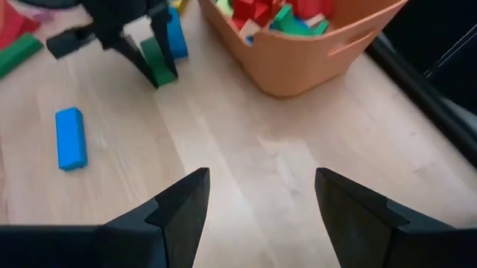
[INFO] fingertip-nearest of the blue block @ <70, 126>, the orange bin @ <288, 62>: the orange bin
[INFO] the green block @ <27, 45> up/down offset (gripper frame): 5.5 centimetres up
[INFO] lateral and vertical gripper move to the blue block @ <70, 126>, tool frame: 21.3 centimetres left / 3.5 centimetres down
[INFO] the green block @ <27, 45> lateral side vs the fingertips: left
